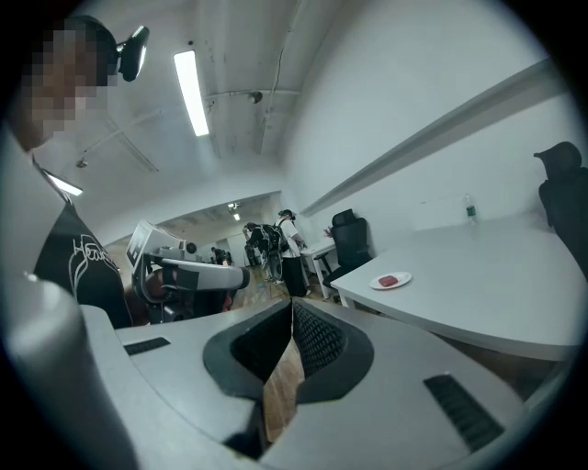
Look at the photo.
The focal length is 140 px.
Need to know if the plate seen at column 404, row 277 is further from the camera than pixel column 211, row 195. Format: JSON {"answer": false}
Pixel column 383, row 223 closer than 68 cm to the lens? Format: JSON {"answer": false}
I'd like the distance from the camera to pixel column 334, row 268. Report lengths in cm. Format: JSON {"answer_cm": 235.4}
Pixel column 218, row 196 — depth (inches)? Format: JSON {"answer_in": 102.7}
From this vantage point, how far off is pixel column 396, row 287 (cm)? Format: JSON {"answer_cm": 44.3}
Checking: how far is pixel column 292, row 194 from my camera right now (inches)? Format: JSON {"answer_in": 118.0}
